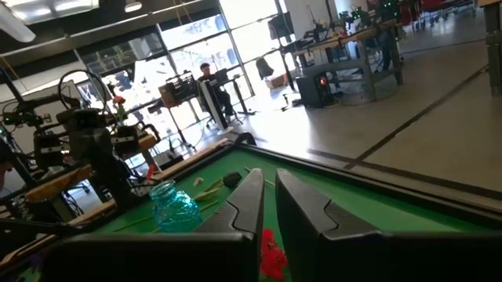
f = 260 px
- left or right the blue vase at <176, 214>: Left.
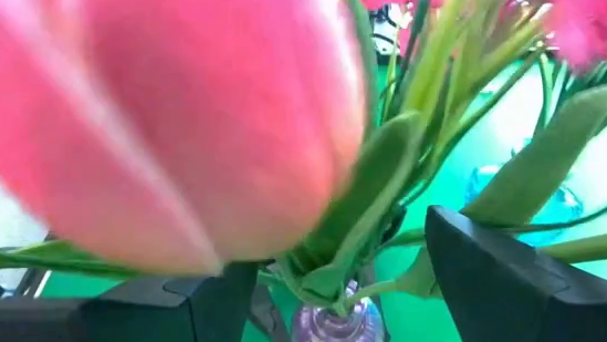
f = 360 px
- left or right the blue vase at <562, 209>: Right.
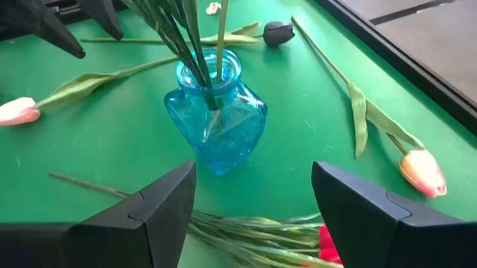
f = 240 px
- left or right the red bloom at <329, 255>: Right.
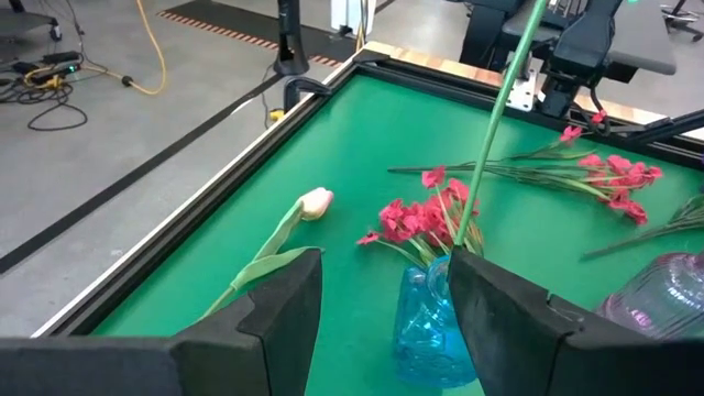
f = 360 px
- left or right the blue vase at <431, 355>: Right.
